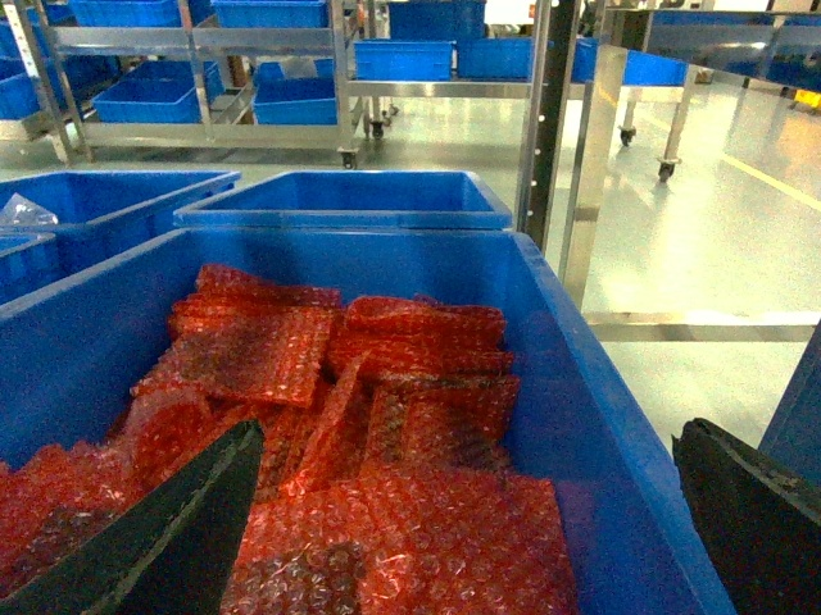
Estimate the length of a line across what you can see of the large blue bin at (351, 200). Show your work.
Real size ≈ 35.1 cm
Edge pixels: (205, 200), (500, 200)
Size in the image = 500 − 205 = 295 px
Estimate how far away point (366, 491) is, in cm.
25.5
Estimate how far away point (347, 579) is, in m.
0.21
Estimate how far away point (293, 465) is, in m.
0.30
